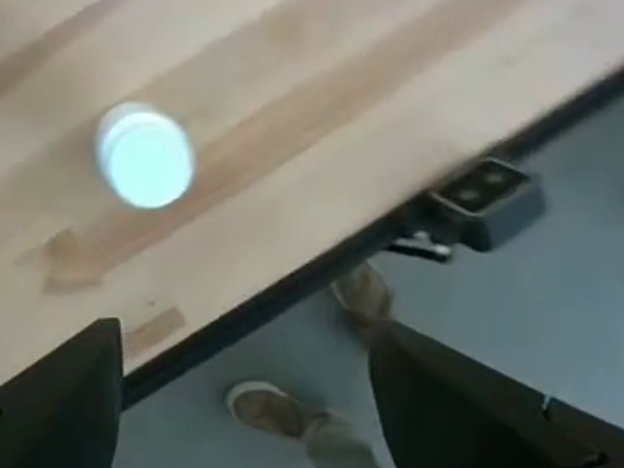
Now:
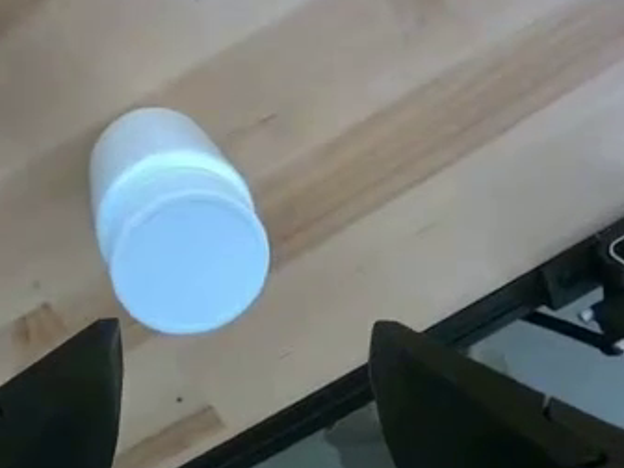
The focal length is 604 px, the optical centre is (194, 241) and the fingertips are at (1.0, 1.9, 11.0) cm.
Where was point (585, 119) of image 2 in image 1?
[408, 107]
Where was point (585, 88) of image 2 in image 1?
[404, 87]
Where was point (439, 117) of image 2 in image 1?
[308, 109]
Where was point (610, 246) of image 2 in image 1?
[435, 191]
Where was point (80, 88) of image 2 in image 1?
[87, 92]
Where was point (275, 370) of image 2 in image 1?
[219, 279]
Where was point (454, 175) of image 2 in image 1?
[323, 146]
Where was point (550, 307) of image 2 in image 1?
[403, 238]
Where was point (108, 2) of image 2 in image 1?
[102, 42]
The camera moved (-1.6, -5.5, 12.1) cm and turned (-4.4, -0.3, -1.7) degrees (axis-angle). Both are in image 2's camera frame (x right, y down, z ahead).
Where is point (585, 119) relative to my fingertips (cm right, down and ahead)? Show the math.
In image 1: (408, 107)
Lens distortion: small
Without the rotation = (408, 107) rotated by (4.4, 0.3, 1.7) degrees = (421, 64)
Shift in x = 421 - 585 = -164 px
Pixels from centre = 421 - 194 = 227 px
Depth = (focal length * move right - pixels from centre * move ahead) / shift = (604 * (-1.6) - 227 * 12.1) / (-164) = (-966.4 - 2746.7) / (-164) = -3713.1 / (-164) = 22.6 cm
Right of the camera ~ 14.8 cm
Down from the camera ~ -4.6 cm
From the fingertips = (right, down, depth) - fingertips = (14.8, -4.6, 22.6) - (1.0, 1.9, 11.0) = (13.8, -6.5, 11.6) cm
Between the fingers? no
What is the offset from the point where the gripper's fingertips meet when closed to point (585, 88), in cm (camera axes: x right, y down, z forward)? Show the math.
In image 1: (404, 87)
Lens distortion: small
Without the rotation = (404, 87) rotated by (4.4, 0.3, 1.7) degrees = (418, 43)
Shift in x = 418 - 585 = -167 px
Pixels from centre = 418 - 194 = 224 px
Depth = (focal length * move right - pixels from centre * move ahead) / shift = (604 * (-1.6) - 224 * 12.1) / (-167) = (-966.4 - 2710.4) / (-167) = -3676.8 / (-167) = 22.0 cm
Right of the camera ~ 14.4 cm
Down from the camera ~ -5.7 cm
From the fingertips = (right, down, depth) - fingertips = (14.4, -5.7, 22.0) - (1.0, 1.9, 11.0) = (13.4, -7.6, 11.0) cm
Between the fingers? no
